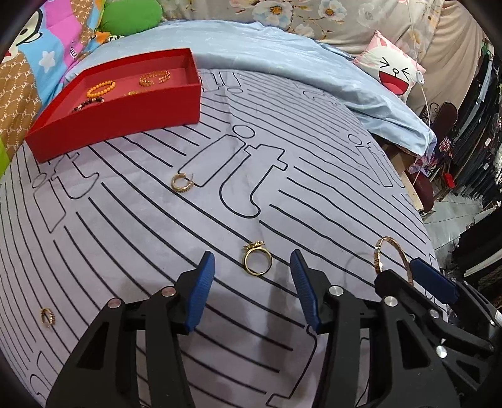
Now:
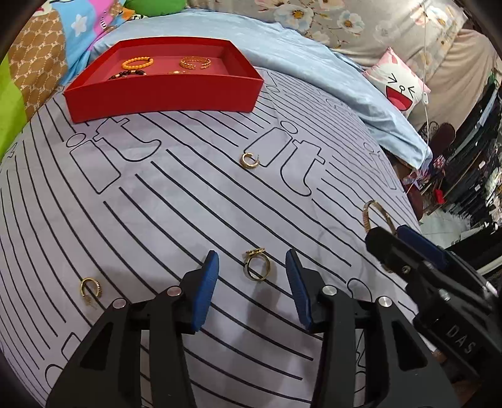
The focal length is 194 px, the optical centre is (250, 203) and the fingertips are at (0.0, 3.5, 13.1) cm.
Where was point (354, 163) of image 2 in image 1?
[332, 162]
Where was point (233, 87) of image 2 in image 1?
[174, 98]
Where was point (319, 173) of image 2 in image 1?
[276, 183]
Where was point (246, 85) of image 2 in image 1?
[187, 94]
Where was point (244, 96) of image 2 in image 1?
[187, 106]
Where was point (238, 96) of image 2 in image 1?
[181, 108]
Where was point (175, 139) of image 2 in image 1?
[112, 169]
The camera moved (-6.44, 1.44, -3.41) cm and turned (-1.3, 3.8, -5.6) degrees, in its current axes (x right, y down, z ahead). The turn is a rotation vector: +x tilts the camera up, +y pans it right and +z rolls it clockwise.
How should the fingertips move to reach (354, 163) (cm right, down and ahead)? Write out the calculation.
In image 1: (332, 162)
Lens distortion: too large to triangulate
Depth ≈ 24.9 cm
Right of the camera ≈ 15.2 cm
Down from the camera ≈ -5.9 cm
From the fingertips = (right, down, depth) − fingertips = (15.2, -5.9, 24.9) − (0.0, 3.5, 13.1) = (15.2, -9.4, 11.8) cm
Would closing now pinch that exact spot? no
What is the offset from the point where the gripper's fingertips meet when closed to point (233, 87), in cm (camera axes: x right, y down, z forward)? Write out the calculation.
In image 1: (174, 98)
Lens distortion: too large to triangulate
Depth ≈ 19.0 cm
Right of the camera ≈ -2.0 cm
Down from the camera ≈ -13.2 cm
From the fingertips = (right, down, depth) − fingertips = (-2.0, -13.2, 19.0) − (0.0, 3.5, 13.1) = (-2.0, -16.7, 5.9) cm
Would closing now pinch that exact spot? no
